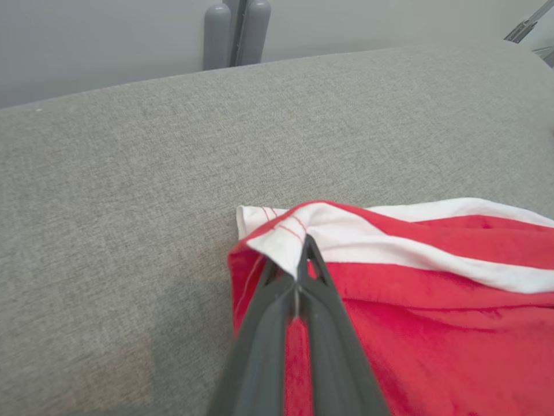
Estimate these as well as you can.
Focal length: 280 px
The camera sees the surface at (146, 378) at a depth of 4.5 inches.
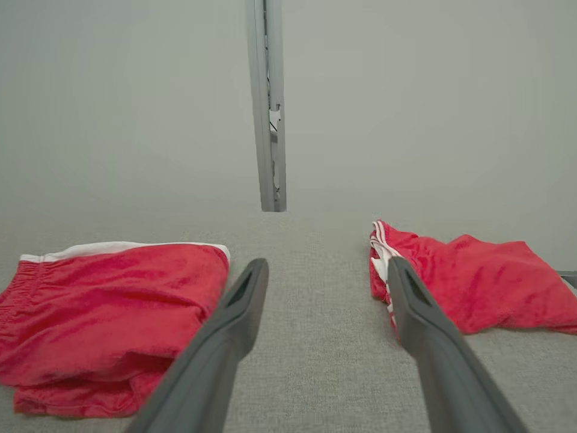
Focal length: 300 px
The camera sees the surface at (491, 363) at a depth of 8.3 inches.
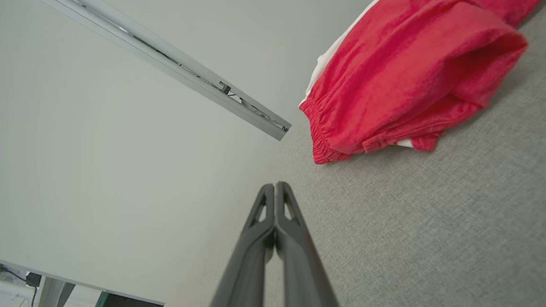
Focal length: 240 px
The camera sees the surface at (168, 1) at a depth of 24.0 inches.
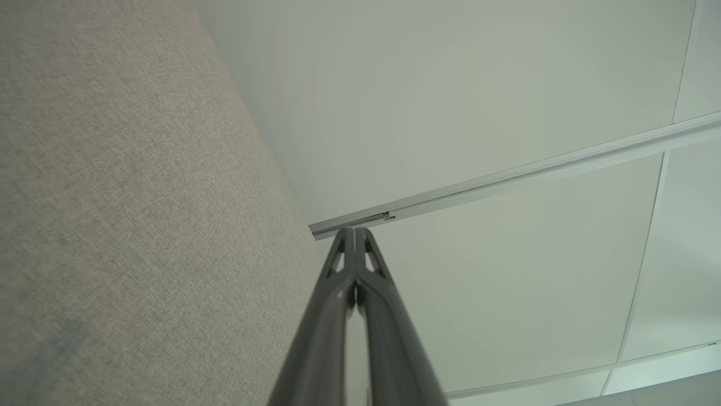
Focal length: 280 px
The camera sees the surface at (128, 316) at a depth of 5.9 inches.
